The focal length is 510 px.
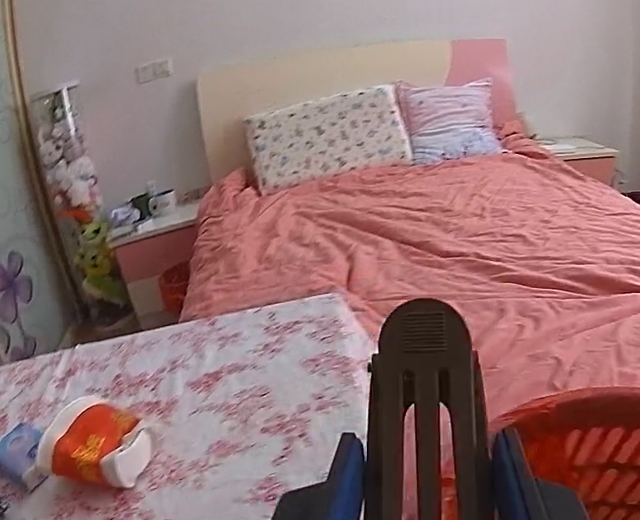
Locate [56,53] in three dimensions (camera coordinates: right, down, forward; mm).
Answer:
(-1349, -1036, 2118)

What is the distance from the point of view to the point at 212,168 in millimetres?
2312

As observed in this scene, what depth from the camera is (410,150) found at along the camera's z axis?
219.6cm

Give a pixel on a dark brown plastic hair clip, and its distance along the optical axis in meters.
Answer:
[430,514], 0.098 meters

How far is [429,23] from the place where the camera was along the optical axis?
7.604 feet

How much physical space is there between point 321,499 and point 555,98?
2930 mm

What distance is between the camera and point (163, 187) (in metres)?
2.430

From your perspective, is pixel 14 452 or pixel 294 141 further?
pixel 294 141

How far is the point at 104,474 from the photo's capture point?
0.332 meters

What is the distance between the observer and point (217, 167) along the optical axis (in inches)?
91.04

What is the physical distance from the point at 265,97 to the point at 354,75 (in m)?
0.425

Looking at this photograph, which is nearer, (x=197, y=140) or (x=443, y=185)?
(x=443, y=185)

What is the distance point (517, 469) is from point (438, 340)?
0.154 feet

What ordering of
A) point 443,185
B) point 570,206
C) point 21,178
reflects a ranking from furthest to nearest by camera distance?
point 21,178, point 443,185, point 570,206

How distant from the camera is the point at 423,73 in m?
2.298

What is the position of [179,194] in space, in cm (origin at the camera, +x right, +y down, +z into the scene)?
(-70.3, -33.2, 244.3)

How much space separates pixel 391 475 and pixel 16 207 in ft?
7.966

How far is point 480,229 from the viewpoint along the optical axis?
1435mm
